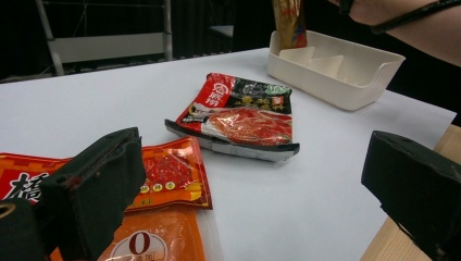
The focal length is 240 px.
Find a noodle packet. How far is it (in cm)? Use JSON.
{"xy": [294, 25], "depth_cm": 49.9}
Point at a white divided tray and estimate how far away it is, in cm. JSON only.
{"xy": [343, 71], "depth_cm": 52.1}
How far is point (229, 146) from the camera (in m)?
0.260
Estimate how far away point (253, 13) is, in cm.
140.1
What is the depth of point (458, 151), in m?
0.382
